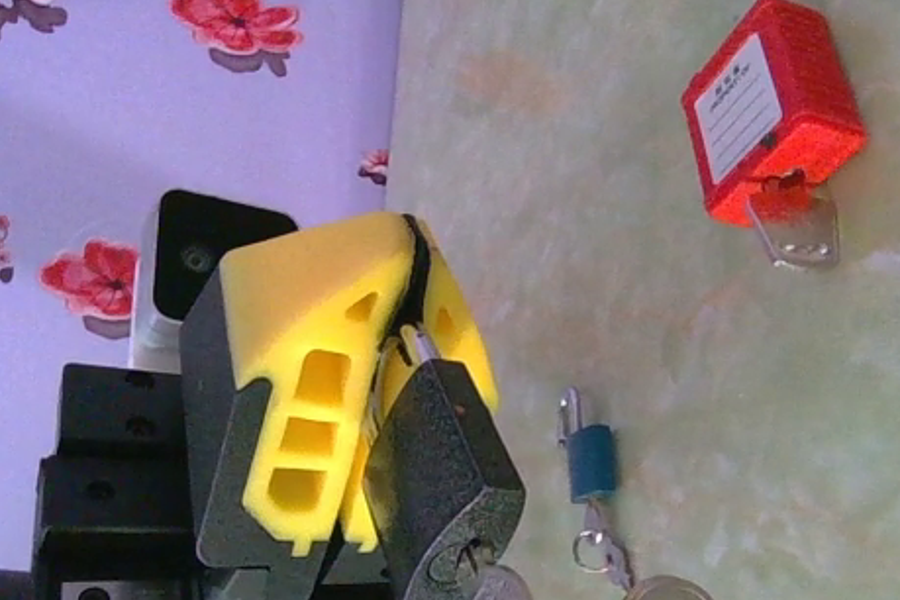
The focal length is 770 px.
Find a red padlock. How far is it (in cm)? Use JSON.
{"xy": [773, 112], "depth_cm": 18.5}
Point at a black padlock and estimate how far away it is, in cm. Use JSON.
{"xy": [446, 491], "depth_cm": 10.9}
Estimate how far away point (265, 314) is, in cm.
13.5
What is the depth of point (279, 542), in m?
0.147
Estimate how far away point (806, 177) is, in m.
0.191
